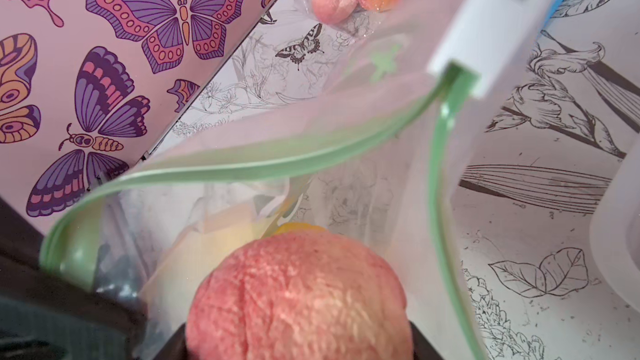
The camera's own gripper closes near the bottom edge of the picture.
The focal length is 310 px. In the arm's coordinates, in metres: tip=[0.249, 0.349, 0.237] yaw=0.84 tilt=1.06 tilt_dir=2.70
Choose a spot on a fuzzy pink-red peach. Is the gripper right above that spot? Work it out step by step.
Fuzzy pink-red peach: at (299, 334)
Spot straight below the gripper: (297, 342)
Error right in the image: about 0.013 m
Error up in the image: about 0.000 m
Image right, in the arm's axes = (cos(yaw), sin(yaw)) = (cos(0.84), sin(0.84)) = (0.667, 0.745)
Image up, in the arm's axes = (-sin(yaw), cos(yaw)) = (-0.745, 0.667)
Move = error right * image right + error up * image up = 0.013 * (0.667, 0.745) + 0.000 * (-0.745, 0.667) = (0.009, 0.010) m
New position = tip + move = (0.249, 0.349) + (0.009, 0.010) = (0.258, 0.359) m
Length of the move = sqrt(0.009^2 + 0.010^2) = 0.013 m
Lined up (within 0.02 m)? 0.013 < 0.02, so yes
